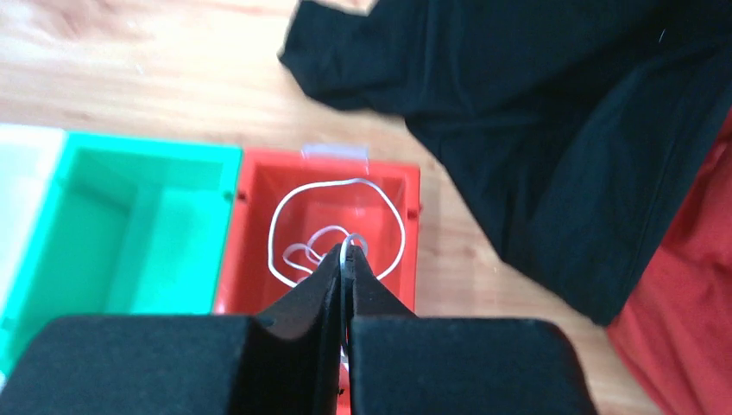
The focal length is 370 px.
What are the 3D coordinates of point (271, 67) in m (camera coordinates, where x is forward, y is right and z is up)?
(0.359, -0.089, 0.134)

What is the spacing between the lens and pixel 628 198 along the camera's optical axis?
0.235 metres

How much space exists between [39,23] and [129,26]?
0.087 m

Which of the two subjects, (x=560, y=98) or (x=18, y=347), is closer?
(x=18, y=347)

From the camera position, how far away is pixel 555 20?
22.6 centimetres

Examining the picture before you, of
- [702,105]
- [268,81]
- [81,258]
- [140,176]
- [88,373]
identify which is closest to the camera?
[88,373]

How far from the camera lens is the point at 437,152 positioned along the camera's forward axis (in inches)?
12.99

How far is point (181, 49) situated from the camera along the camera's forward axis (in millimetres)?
362

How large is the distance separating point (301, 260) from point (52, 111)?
0.274 m

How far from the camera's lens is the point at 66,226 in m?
0.242

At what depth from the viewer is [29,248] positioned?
0.739ft

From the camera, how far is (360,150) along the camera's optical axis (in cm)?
25.1

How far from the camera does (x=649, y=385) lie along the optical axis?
0.246 metres

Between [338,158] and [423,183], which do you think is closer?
[338,158]

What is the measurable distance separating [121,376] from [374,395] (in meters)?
0.021

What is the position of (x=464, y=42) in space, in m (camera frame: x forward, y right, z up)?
(0.274, 0.076, 0.120)

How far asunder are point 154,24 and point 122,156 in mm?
193

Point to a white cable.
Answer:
(350, 181)

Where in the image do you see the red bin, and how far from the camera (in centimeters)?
(298, 169), 25.2 centimeters
